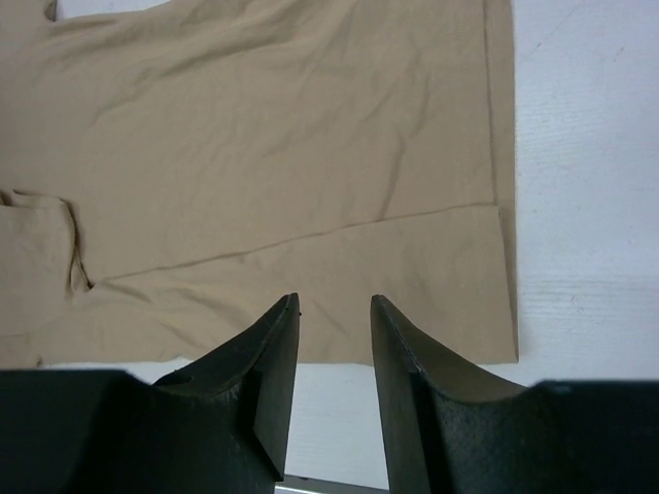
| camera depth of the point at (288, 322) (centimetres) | 11.7 |
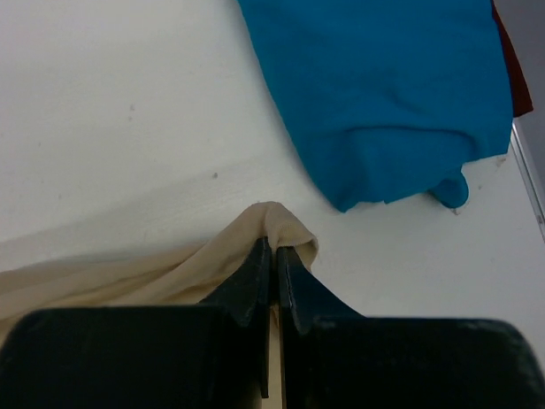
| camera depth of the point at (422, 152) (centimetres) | 24.7 |
